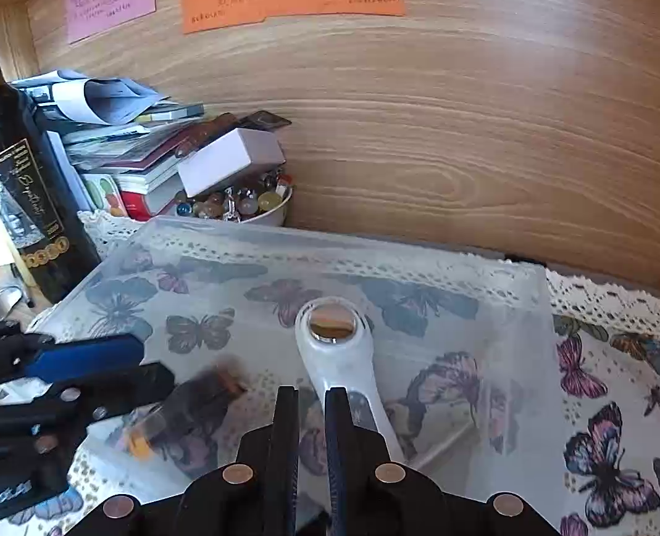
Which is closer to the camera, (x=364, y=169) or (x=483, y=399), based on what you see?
(x=483, y=399)

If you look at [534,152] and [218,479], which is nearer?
[218,479]

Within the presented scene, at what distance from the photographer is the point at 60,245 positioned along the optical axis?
0.915 ft

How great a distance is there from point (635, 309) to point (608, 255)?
84 mm

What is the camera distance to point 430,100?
0.288m

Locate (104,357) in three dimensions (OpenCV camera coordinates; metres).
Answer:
(-0.101, 0.038, 0.146)

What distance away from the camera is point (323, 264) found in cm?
30.5

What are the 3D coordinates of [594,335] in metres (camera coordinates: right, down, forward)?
(0.199, 0.044, 0.232)

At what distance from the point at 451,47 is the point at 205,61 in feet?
0.736

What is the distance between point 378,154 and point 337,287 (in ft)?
0.427

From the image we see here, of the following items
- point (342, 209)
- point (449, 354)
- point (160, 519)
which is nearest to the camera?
point (160, 519)

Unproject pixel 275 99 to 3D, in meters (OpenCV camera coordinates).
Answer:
(-0.048, -0.157, 0.328)

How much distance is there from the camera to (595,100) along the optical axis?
23.3 centimetres

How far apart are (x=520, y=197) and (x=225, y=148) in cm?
25.5

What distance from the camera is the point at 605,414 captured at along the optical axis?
0.597 feet

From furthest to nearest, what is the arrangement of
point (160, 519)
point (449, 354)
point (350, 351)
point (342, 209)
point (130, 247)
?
point (342, 209), point (130, 247), point (449, 354), point (350, 351), point (160, 519)

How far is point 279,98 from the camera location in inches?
12.87

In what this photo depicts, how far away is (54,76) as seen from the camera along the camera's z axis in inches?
8.84

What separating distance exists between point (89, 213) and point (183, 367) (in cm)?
18.8

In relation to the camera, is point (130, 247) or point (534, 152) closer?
point (534, 152)

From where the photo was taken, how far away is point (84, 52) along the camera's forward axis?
1.102 ft

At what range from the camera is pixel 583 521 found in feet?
0.436

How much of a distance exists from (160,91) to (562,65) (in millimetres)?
382
